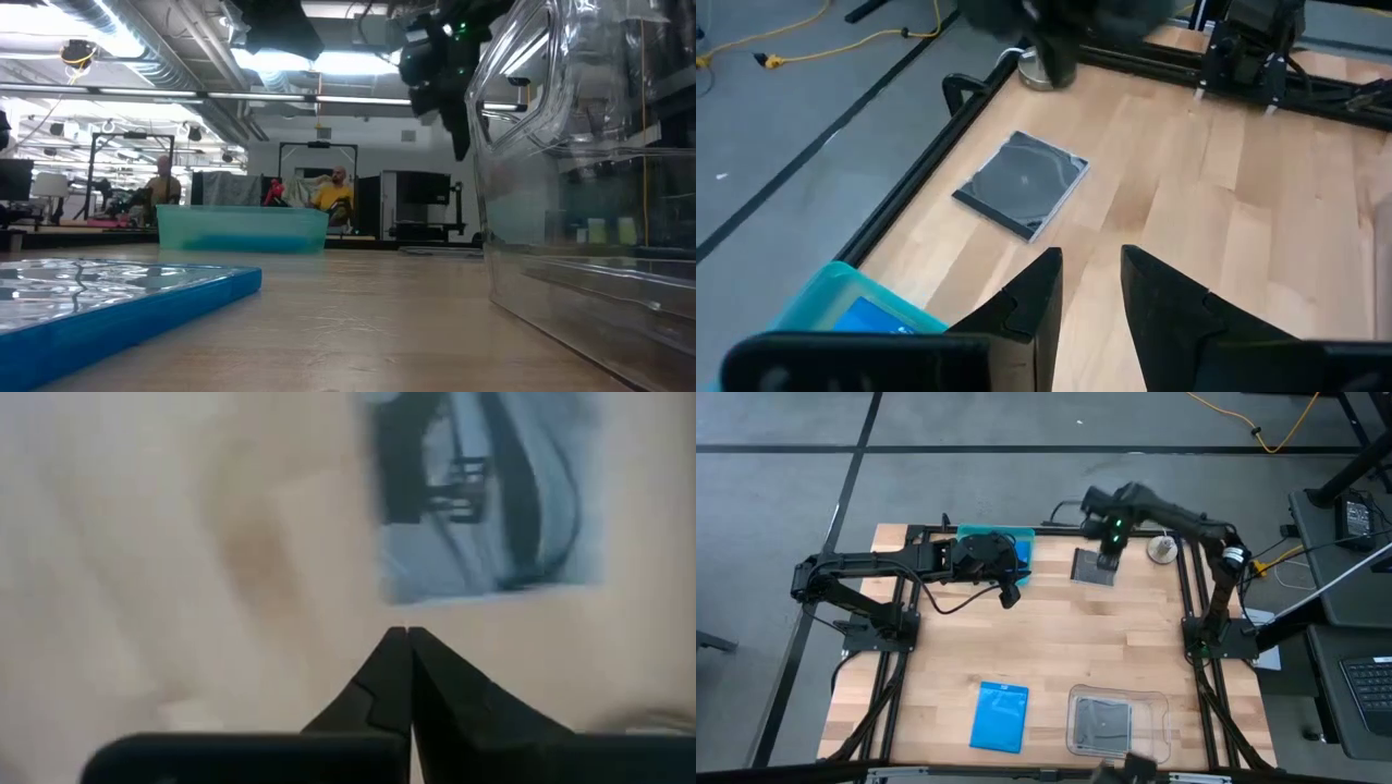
(1) Calculate the distance from the spot at pixel (481, 636) to the dark grey square jewel case at (489, 480).
(1) 96 millimeters (2) 56 millimeters
Solution: (1)
(2) Calculate the distance from the spot at pixel (683, 522) to the spot at pixel (666, 460).
(1) 38 millimeters (2) 77 millimeters
Solution: (1)
(3) Calculate the distance from the spot at pixel (358, 688) to the spot at pixel (303, 397).
(1) 316 millimeters (2) 200 millimeters
Solution: (2)
(4) Calculate the distance from the spot at pixel (621, 565) to the spot at pixel (406, 649).
(1) 61 millimeters (2) 114 millimeters (3) 213 millimeters
Solution: (3)
(5) What is the range offset of the spot at pixel (481, 636) behind the spot at pixel (358, 688)?
(1) 127 millimeters (2) 416 millimeters (3) 280 millimeters (4) 189 millimeters
Solution: (4)
(6) At what distance from the camera does the dark grey square jewel case at (489, 480) appear?
(1) 131 millimeters (2) 76 millimeters (3) 226 millimeters (4) 44 millimeters
Solution: (3)
